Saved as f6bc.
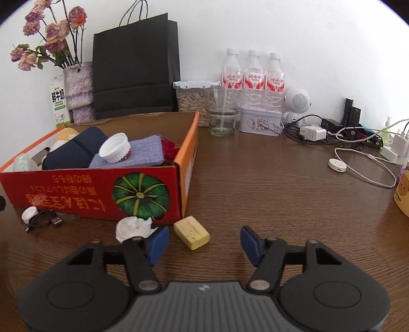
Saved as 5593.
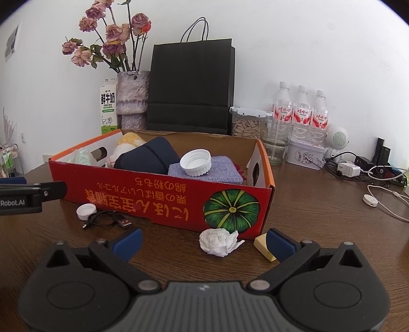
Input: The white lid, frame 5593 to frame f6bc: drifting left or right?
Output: left
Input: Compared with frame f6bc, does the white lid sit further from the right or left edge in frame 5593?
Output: left
